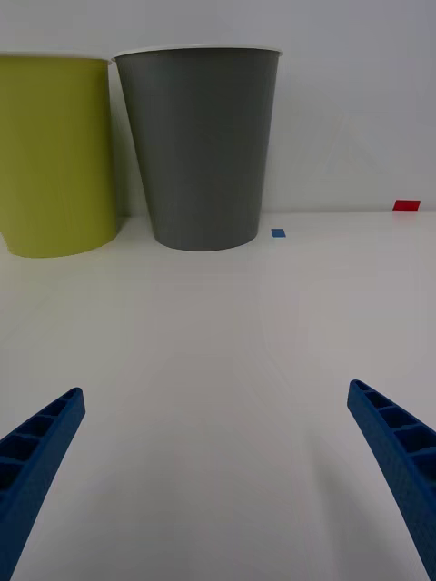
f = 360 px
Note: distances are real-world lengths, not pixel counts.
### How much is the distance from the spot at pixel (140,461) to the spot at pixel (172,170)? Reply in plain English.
Straight-line distance, the spot at pixel (140,461) to the spot at pixel (172,170): 330 mm.

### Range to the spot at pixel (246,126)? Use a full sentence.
Along the camera's viewing axis, the spot at pixel (246,126) is 410 mm out.

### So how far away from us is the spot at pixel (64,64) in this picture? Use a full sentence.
The distance between the lens and the spot at pixel (64,64) is 377 mm.

